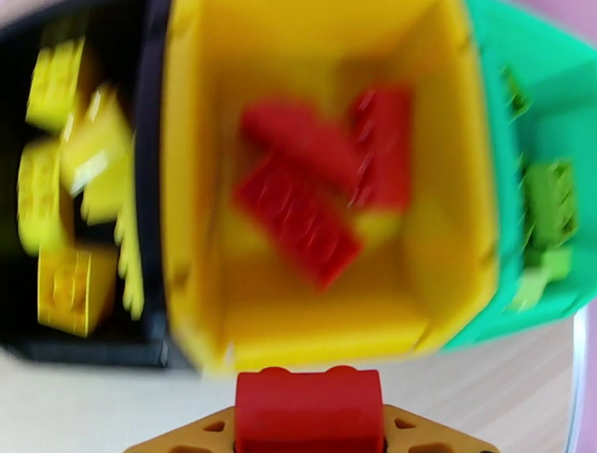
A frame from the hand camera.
more remote of the spot at x=221, y=172 and the red brick near x=308, y=425 - the spot at x=221, y=172
the spot at x=387, y=133 depth estimate - 165 mm
closer to camera (the spot at x=87, y=59 vs the spot at x=173, y=318) - the spot at x=173, y=318
the spot at x=129, y=256 distance from viewpoint - 150 mm
